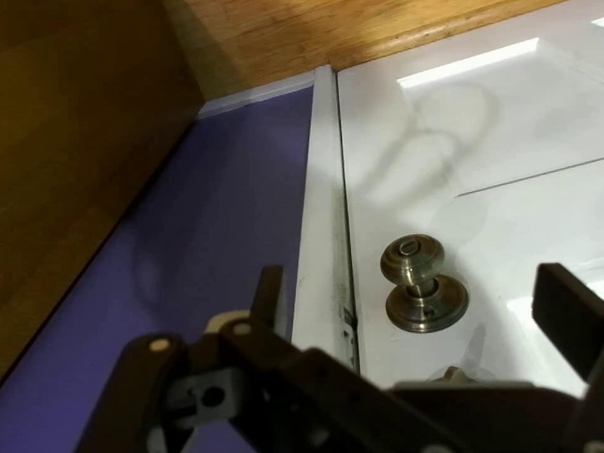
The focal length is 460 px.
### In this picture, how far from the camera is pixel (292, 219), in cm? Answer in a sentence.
Along the camera's viewing axis, pixel (292, 219) is 58.8 centimetres out.

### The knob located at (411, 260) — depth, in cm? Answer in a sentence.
The range from the camera to the knob located at (411, 260) is 34.7 centimetres.

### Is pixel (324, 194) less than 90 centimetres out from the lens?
Yes.

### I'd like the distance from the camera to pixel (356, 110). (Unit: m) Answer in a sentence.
From where the picture was taken, pixel (356, 110) is about 0.860 metres away.

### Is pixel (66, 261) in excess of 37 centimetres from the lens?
Yes.

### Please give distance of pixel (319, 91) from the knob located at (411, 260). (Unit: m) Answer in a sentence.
Going straight from pixel (319, 91) to the knob located at (411, 260) covers 0.713 metres.

